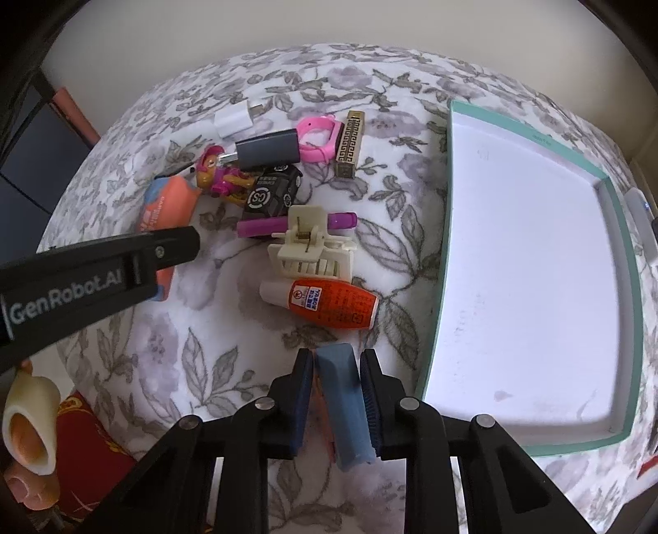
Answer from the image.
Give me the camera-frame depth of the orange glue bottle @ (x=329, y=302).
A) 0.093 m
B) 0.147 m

B

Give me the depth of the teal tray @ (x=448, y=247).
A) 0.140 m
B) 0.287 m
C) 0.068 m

A

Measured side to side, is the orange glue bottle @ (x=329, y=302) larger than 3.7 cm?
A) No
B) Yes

A

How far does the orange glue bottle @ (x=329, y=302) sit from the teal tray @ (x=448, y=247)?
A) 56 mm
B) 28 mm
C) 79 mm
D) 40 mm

C

